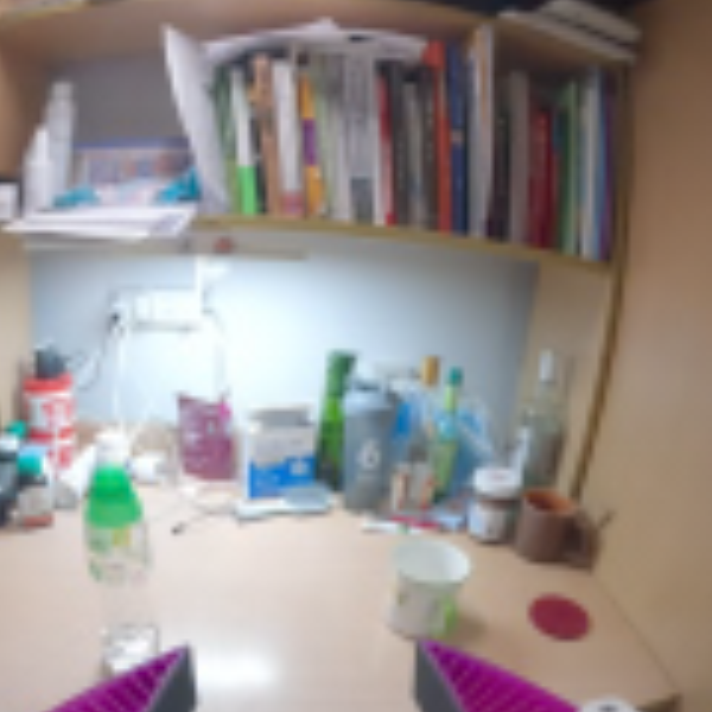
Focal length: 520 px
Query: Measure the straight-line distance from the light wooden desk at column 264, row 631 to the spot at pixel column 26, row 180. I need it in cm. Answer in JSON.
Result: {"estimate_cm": 69.2}
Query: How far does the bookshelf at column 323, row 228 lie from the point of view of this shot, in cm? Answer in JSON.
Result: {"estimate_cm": 66.7}
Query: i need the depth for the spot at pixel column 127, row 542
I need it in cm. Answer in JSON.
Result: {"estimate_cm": 39.9}
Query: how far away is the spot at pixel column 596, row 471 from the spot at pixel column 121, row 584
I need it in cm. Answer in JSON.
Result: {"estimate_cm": 71.0}
